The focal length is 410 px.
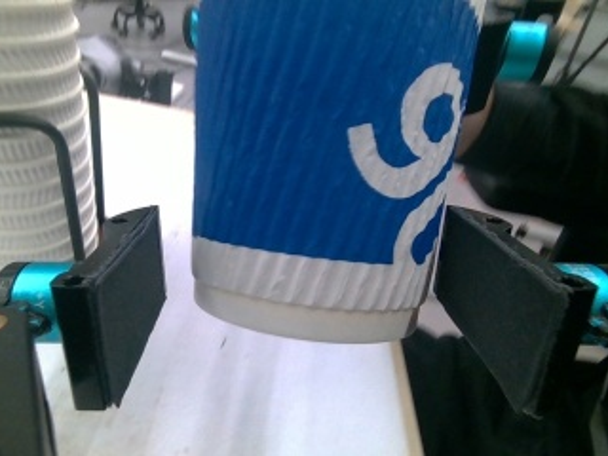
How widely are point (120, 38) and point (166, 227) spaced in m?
2.956

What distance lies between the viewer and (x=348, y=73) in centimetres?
7.4

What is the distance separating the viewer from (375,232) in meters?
0.086

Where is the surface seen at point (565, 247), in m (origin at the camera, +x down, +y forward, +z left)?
(0.018, 0.388, -0.230)

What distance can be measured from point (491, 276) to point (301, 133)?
48 mm

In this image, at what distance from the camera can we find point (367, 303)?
0.090 metres

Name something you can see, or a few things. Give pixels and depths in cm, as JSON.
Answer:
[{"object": "cup", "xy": [318, 162], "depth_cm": 7.9}]

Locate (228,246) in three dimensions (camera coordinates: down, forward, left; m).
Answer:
(0.004, 0.088, 0.016)

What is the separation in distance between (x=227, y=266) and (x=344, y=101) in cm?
4.2

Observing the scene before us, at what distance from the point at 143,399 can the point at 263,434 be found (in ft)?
0.224

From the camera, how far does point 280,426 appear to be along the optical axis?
227mm

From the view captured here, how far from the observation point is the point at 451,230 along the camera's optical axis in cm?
9.9

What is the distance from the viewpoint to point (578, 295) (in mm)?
71

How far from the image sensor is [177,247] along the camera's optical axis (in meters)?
0.321

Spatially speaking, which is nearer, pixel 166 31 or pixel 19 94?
pixel 19 94

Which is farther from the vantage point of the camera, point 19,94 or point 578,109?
point 578,109

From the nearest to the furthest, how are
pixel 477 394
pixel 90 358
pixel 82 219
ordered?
pixel 90 358 < pixel 82 219 < pixel 477 394

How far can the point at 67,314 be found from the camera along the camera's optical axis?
0.213 ft
